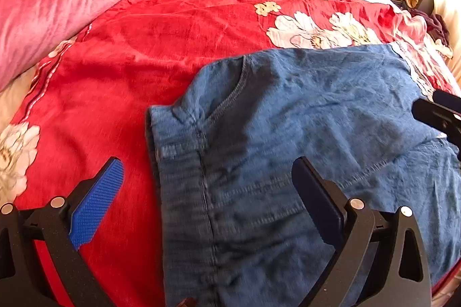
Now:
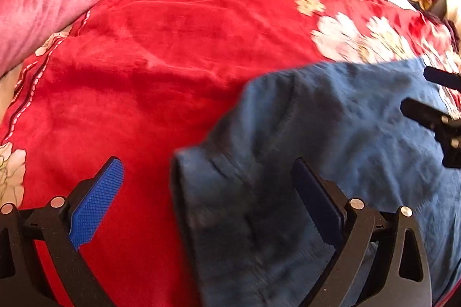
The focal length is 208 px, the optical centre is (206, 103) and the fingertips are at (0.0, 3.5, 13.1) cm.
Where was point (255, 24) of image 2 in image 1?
[217, 26]
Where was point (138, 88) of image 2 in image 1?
[128, 76]
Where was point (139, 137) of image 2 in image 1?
[128, 110]
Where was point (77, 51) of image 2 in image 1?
[84, 51]
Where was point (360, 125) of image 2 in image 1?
[300, 92]
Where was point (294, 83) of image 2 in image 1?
[242, 64]
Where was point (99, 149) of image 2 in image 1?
[99, 120]
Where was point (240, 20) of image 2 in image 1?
[205, 24]
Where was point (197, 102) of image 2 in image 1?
[170, 83]
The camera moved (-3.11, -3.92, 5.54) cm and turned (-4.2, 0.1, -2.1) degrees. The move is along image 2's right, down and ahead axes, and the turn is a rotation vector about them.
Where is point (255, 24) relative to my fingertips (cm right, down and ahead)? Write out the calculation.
Match in image 1: (217, 26)
Lens distortion: small
Without the rotation = (217, 26) rotated by (4.2, -0.1, 2.1) degrees = (220, 9)
Shift in x = 220 − 255 = -35 px
Pixels from centre = 220 − 206 = 14 px
Depth = (focal length × move right − pixels from centre × move ahead) / shift = (208 × (-3.11) − 14 × 5.54) / (-35) = (-646.88 − 77.56) / (-35) = -724.44 / (-35) = 20.7 cm
Right of the camera ≈ 5.3 cm
Down from the camera ≈ -8.5 cm
Offset = (right, down, depth) − fingertips = (5.3, -8.5, 20.7) − (0.0, 3.5, 13.1) = (5.3, -12.0, 7.6) cm
Between the fingers? no
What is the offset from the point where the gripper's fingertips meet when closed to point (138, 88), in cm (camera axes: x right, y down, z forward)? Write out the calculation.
Match in image 1: (128, 76)
Lens distortion: small
Without the rotation = (128, 76) rotated by (4.2, -0.1, 2.1) degrees = (128, 57)
Shift in y = 57 − 88 = -31 px
Pixels from centre = 57 − 103 = -46 px
Depth = (focal length × move down − pixels from centre × move ahead) / shift = (208 × (-3.92) − (-46) × 5.54) / (-31) = (-815.36 − (-254.84)) / (-31) = -560.52 / (-31) = 18.1 cm
Right of the camera ≈ -6.2 cm
Down from the camera ≈ -1.3 cm
Offset = (right, down, depth) − fingertips = (-6.2, -1.3, 18.1) − (0.0, 3.5, 13.1) = (-6.2, -4.8, 5.0) cm
Between the fingers? no
